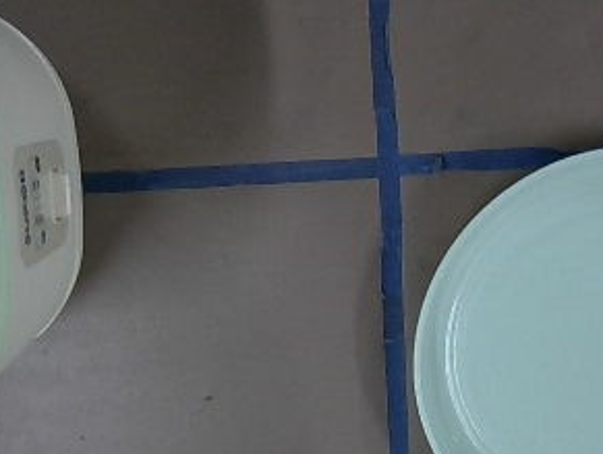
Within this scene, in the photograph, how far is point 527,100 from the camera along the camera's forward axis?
17.65 inches

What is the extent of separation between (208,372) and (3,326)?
16.4 cm

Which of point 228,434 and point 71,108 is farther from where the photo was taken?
point 228,434

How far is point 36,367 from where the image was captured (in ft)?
1.567

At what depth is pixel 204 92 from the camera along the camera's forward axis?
0.454 meters

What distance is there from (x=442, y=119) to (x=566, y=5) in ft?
0.250

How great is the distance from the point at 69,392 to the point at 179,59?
17.4 cm

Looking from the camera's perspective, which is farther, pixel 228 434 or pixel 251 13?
pixel 228 434

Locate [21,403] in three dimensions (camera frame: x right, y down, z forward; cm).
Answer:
(-14.0, 8.8, 48.1)

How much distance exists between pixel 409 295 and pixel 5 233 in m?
0.212

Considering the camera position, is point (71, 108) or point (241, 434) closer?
point (71, 108)

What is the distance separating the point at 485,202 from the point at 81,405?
224mm

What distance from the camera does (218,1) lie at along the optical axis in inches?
17.60

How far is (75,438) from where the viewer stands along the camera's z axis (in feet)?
1.584

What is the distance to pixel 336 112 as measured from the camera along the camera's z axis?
45.3cm

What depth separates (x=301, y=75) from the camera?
0.451 m

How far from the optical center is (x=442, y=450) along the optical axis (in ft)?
1.482

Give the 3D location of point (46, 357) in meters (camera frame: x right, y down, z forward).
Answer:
(-0.126, 0.065, 0.477)

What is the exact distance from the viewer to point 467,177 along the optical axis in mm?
455

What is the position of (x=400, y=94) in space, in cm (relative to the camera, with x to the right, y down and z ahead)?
(4.7, -6.2, 45.0)

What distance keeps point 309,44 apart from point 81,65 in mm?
107
